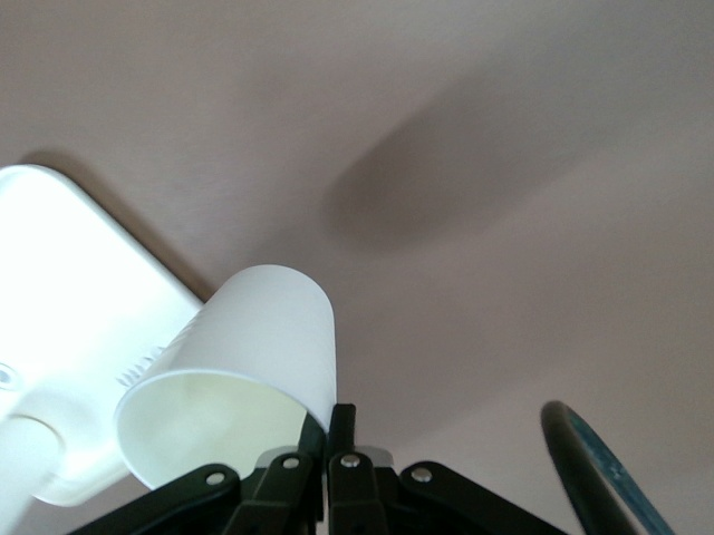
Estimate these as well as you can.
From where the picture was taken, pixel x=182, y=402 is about 0.17 m away.
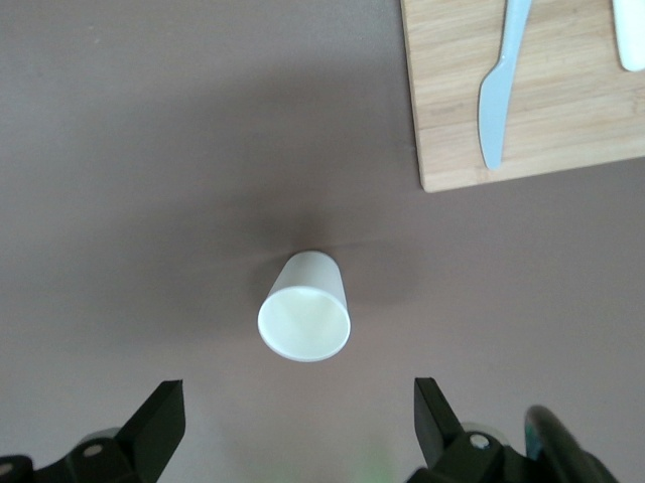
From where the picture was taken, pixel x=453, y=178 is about 0.33 m away.
